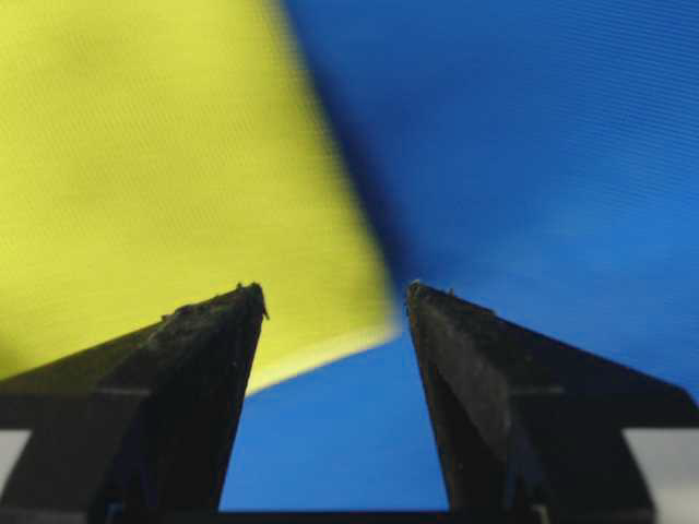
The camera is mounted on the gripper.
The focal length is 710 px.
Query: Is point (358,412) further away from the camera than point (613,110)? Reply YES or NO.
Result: YES
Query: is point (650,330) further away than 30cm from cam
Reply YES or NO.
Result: NO
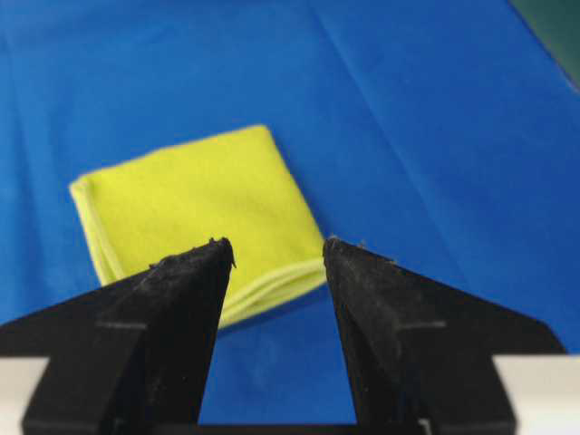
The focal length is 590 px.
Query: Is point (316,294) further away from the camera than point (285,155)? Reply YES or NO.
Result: NO
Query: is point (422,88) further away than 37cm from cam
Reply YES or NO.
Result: YES
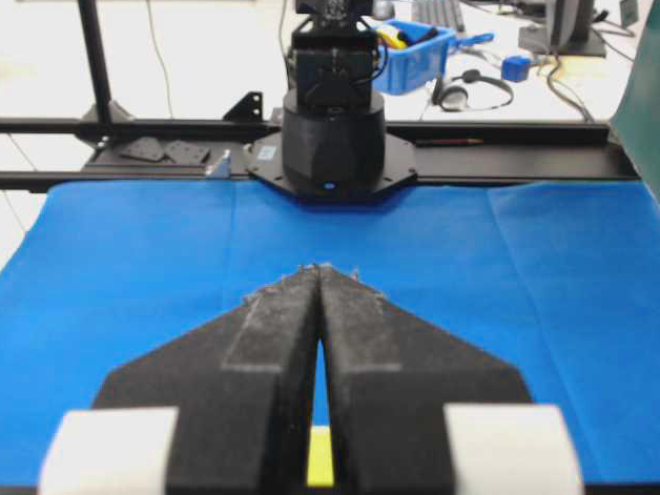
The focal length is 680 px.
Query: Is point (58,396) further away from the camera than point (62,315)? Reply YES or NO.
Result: NO
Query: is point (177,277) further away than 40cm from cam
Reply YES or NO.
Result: YES
